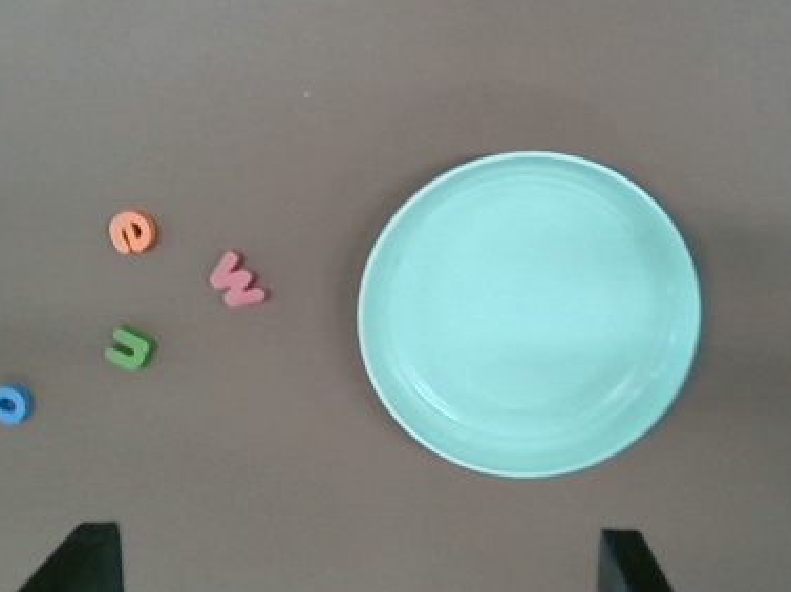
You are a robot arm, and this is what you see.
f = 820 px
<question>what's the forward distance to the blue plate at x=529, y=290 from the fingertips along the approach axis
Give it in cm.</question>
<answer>It's 33 centimeters.</answer>
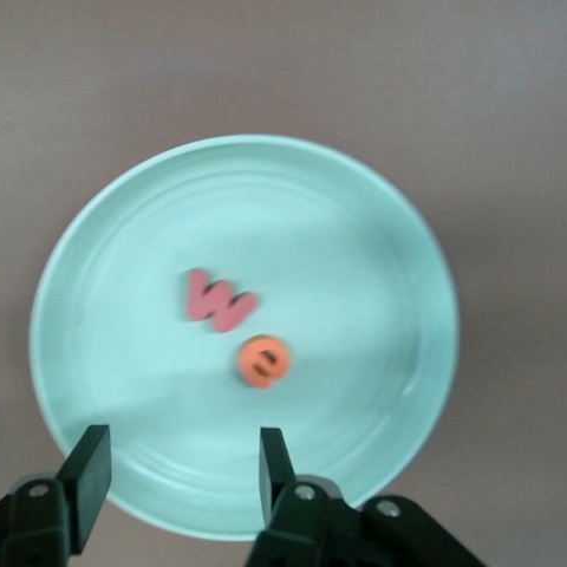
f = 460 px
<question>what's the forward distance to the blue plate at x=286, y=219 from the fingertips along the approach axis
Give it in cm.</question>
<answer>It's 6 centimeters.</answer>
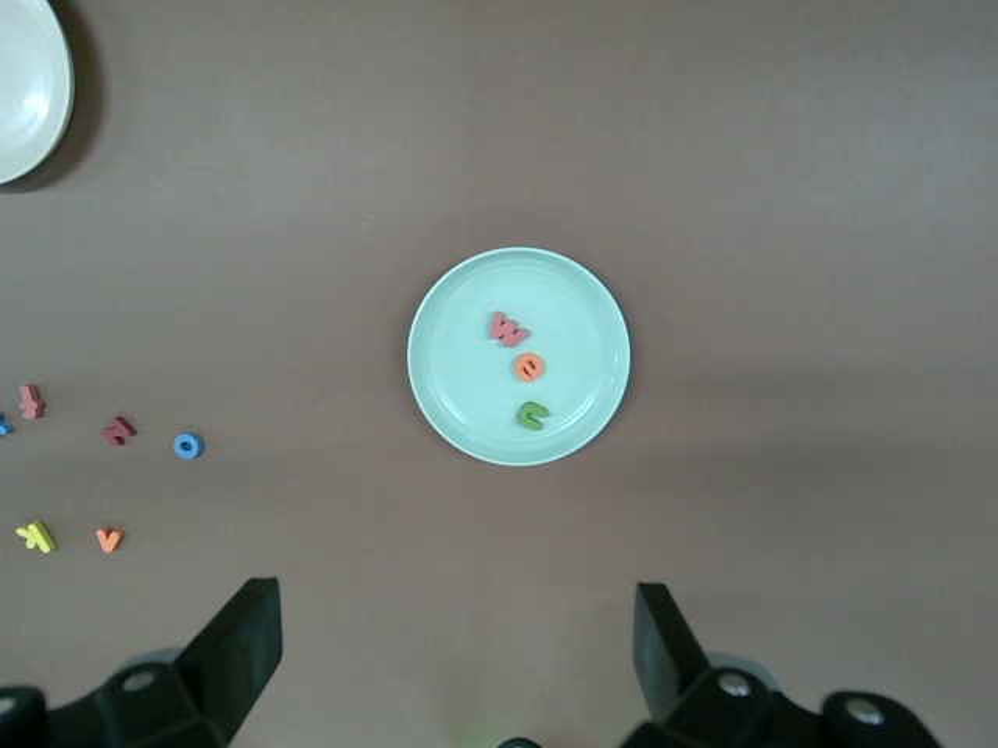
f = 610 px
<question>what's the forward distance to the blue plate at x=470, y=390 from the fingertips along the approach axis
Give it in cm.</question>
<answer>It's 40 centimeters.</answer>
